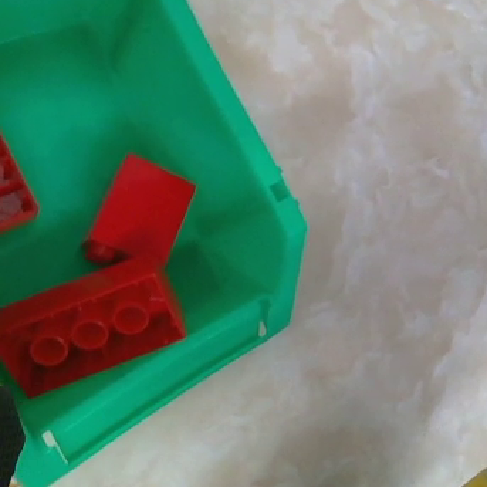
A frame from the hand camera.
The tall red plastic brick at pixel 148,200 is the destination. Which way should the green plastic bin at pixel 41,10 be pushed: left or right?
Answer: right
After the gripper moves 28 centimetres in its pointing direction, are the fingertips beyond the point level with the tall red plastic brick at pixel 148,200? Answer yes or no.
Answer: yes
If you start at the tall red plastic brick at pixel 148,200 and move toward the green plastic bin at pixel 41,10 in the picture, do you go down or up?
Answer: up
